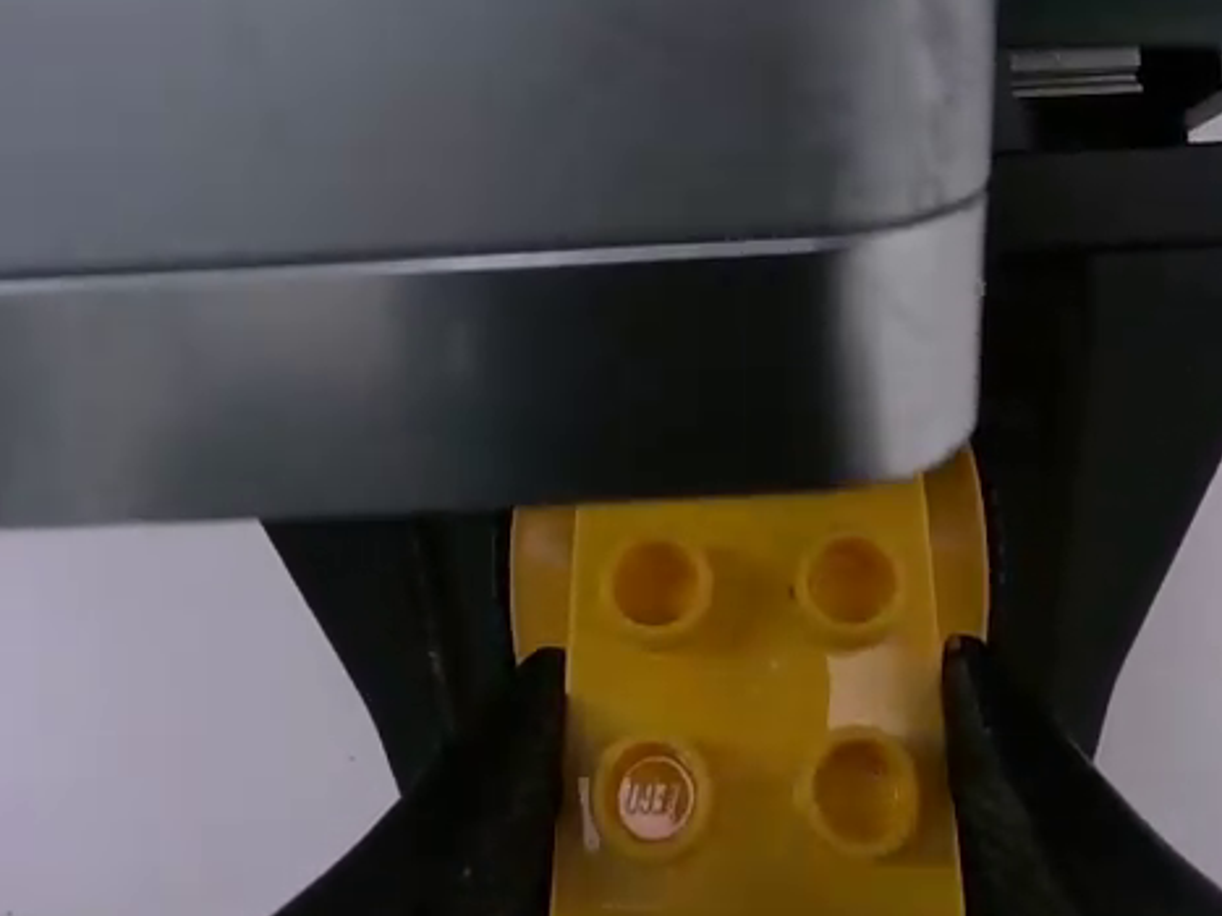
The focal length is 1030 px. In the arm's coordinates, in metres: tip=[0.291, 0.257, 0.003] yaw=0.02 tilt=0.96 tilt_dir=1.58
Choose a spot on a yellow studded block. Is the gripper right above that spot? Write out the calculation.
Yellow studded block: at (762, 707)
Going straight down, the gripper lands at: (756, 704)
Error right in the image ≈ 0.001 m
Error up in the image ≈ -0.002 m
Image right, in the arm's axes = (cos(yaw), sin(yaw)) = (cos(0.02), sin(0.02)) = (1.000, 0.020)
Image up, in the arm's axes = (-sin(yaw), cos(yaw)) = (-0.020, 1.000)
Move = error right × image right + error up × image up = 0.001 × (1.000, 0.020) + (-0.002) × (-0.020, 1.000) = (0.001, -0.002) m
Goal = tip + move = (0.291, 0.257) + (0.001, -0.002) = (0.292, 0.255) m
Distance to move = √(0.001² + (-0.002)²) = 0.002 m
Lined up (within 0.02 m)? 0.002 < 0.02, so yes
